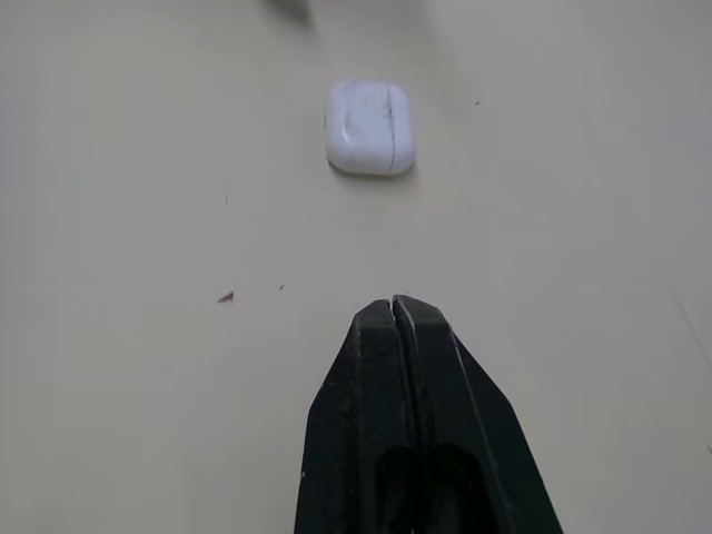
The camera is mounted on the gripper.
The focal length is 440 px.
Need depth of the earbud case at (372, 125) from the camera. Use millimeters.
210mm
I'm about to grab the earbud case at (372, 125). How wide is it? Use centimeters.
4.5cm
